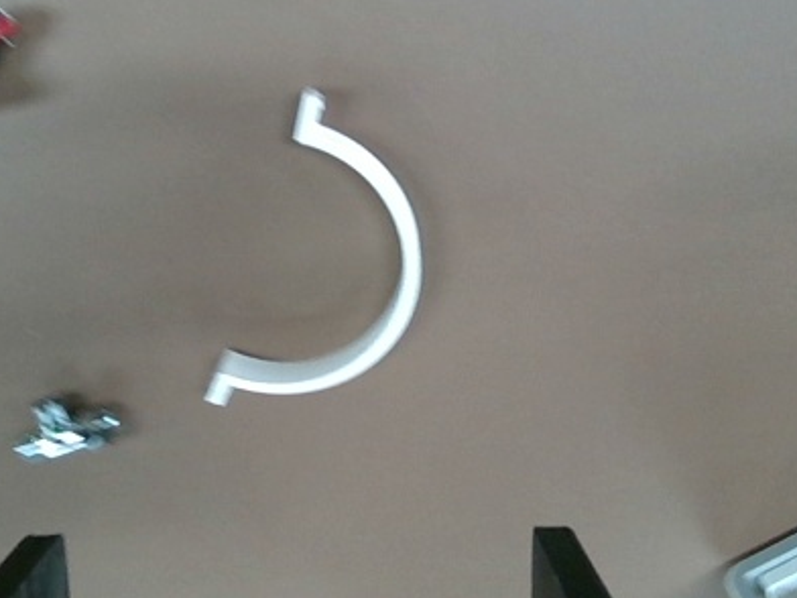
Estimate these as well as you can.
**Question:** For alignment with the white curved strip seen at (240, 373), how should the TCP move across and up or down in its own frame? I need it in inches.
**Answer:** Left 2.3 in and down 1.5 in

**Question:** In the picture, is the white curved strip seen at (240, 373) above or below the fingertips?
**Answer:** Above

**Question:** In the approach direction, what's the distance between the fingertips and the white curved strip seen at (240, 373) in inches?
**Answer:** 12.1 in

